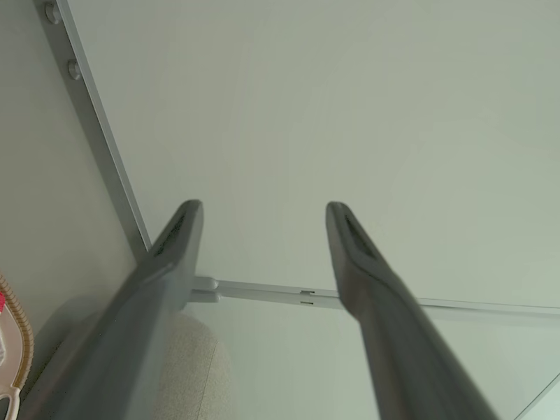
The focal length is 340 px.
In this image, the depth of pixel <94, 240> is roughly 29.5 inches.
The distance between the lens and pixel <554, 27> is 18.3 inches.
In camera coordinates, pixel <32, 160> has a depth of 22.0 inches.
